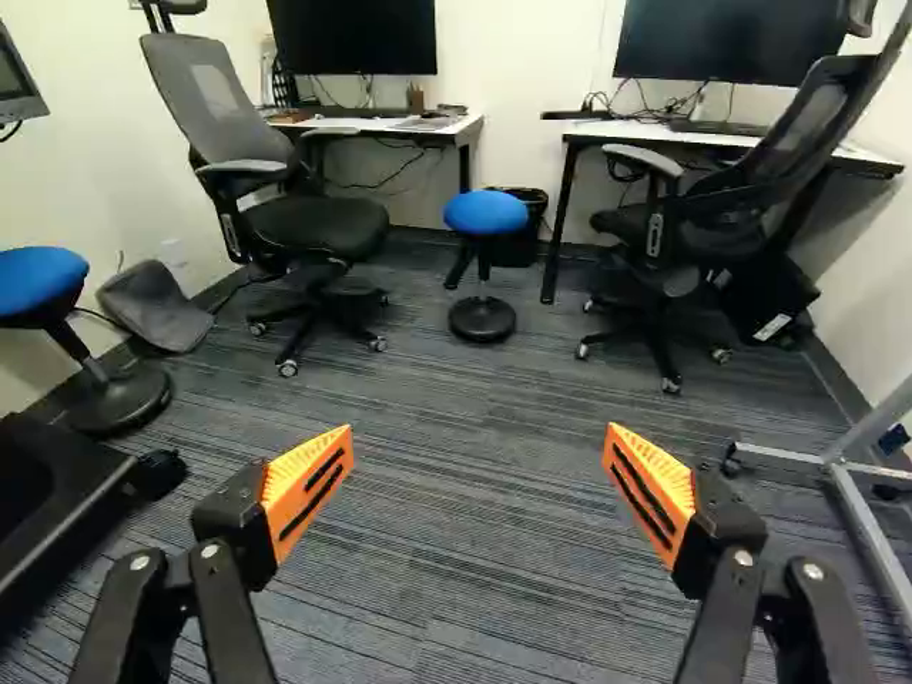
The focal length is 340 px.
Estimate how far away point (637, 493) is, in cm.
14.8
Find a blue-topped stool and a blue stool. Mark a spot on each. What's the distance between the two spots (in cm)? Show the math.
Blue-topped stool: at (128, 406), depth ≈ 113.4 cm
Blue stool: at (479, 214), depth ≈ 119.0 cm
Gap in the image plane ≈ 137.8 cm
Depth gap = 119.0 - 113.4 = 5.6 cm
Distance = √(gap in the image plane² + depth gap²) = √(137.8² + 5.6²) = 137.9 cm
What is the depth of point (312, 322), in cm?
154.7
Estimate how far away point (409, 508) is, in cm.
99.0
